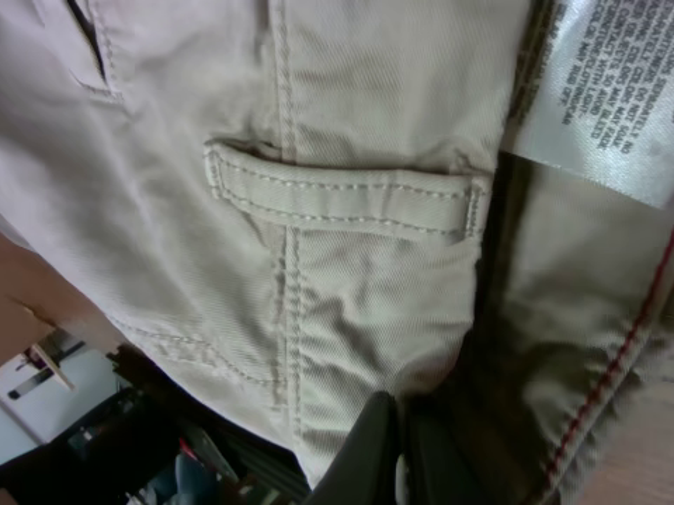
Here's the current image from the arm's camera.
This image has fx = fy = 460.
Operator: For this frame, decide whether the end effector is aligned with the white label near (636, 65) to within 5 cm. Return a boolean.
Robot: false
